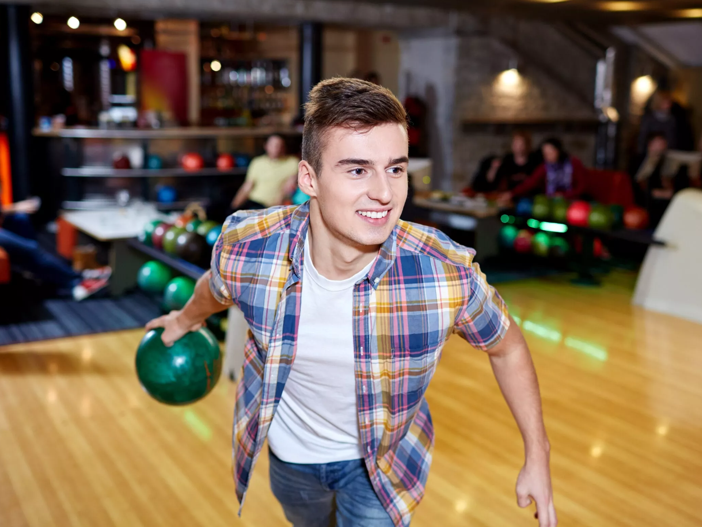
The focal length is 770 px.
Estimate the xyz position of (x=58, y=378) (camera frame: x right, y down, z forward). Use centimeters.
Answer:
(-155, 61, 412)

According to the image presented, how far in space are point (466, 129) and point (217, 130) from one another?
3.30m

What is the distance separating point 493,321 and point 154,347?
1148 millimetres

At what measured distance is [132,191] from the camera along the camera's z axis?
28.8 ft

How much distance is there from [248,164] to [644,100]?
6717mm

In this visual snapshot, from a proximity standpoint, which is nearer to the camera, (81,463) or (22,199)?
(81,463)

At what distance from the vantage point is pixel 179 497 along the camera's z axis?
292 centimetres

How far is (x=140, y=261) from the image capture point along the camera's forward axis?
19.0ft

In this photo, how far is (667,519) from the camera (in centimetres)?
280

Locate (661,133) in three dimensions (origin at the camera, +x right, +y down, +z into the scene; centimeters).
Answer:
(338, -142, 833)

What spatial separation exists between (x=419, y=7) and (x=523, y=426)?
880cm

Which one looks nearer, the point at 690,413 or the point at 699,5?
the point at 690,413

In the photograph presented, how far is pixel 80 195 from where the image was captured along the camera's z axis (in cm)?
851

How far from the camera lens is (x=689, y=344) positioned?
4.75 metres

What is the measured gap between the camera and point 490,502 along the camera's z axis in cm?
290

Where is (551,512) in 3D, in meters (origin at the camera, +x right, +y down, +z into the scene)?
(0.41, 0.51, 1.57)

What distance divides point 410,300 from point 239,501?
637 millimetres

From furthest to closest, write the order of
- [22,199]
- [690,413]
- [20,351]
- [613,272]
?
[22,199] > [613,272] > [20,351] > [690,413]

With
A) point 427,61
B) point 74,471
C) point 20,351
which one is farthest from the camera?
point 427,61

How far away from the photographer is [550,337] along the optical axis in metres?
4.89

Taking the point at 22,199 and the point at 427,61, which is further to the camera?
the point at 427,61

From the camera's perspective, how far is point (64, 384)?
13.3ft

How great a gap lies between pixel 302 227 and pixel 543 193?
5.92 meters
